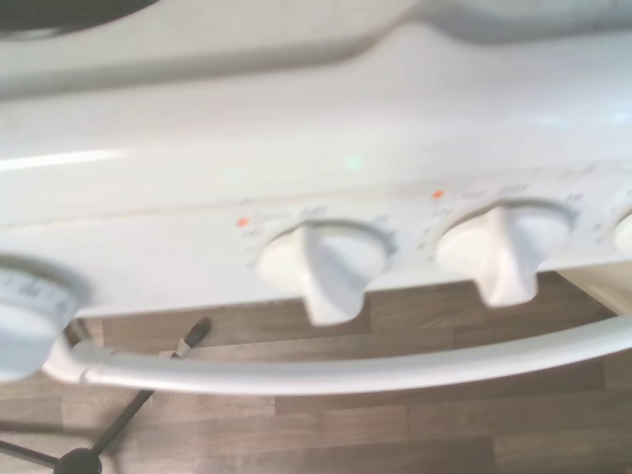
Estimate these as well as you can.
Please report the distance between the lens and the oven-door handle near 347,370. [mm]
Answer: 324 millimetres
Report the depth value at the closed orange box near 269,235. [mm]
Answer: No closed orange box in view, so I can't say.
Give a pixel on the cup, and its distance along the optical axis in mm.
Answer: No cup in view, so I can't say.
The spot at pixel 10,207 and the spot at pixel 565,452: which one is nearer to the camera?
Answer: The spot at pixel 10,207
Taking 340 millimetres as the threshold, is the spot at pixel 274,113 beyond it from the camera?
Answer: No
